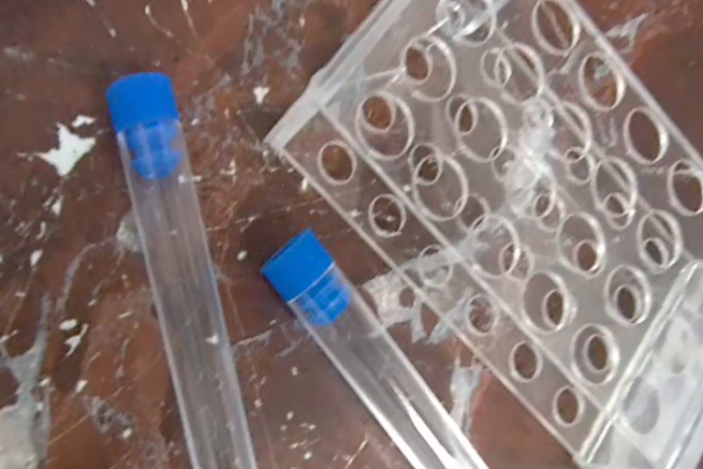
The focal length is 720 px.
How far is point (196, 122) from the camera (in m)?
0.184
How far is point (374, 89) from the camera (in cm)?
19.9
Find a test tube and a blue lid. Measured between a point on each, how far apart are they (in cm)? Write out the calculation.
Test tube: at (140, 97), depth ~ 16.9 cm
Blue lid: at (304, 276), depth ~ 17.7 cm
Gap across the image ~ 5.5 cm
Depth gap = 17.7 - 16.9 = 0.8 cm
Distance = sqrt(gap across the image**2 + depth gap**2) = sqrt(5.5**2 + 0.8**2) = 5.6 cm
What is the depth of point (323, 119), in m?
0.195
